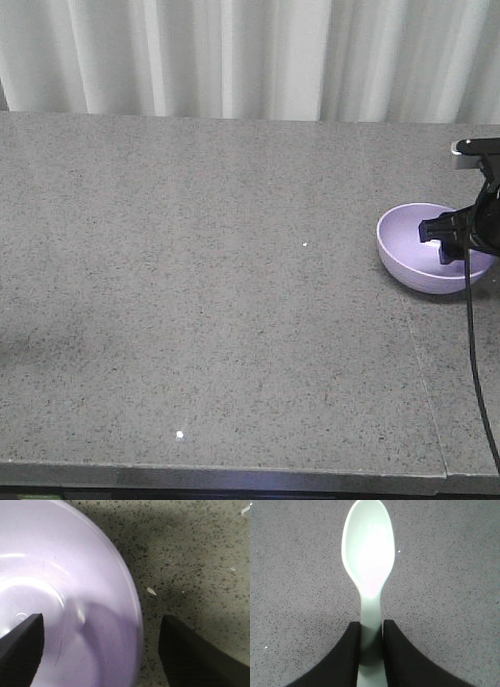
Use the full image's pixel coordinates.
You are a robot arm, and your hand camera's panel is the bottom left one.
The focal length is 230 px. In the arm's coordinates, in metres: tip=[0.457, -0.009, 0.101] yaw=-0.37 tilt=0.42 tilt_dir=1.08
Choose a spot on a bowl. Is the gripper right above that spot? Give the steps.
Bowl: pixel (27, 563)
Going straight down, the gripper lands at: (102, 626)
Error right in the picture ≈ -0.049 m
Error up in the picture ≈ 0.038 m
Picture right, in the arm's axes = (cos(yaw), sin(yaw)) = (cos(-0.37), sin(-0.37)) = (0.932, -0.362)
Picture up, in the arm's axes = (-sin(yaw), cos(yaw)) = (0.362, 0.932)
Move = error right × picture right + error up × picture up = -0.049 × (0.932, -0.362) + 0.038 × (0.362, 0.932) = (-0.032, 0.053) m
New position = tip + move = (0.457, -0.009) + (-0.032, 0.053) = (0.425, 0.044) m
Distance to move = √((-0.032)² + 0.053²) = 0.062 m
Lined up (within 0.02 m)? 0.062 ≥ 0.02, so no
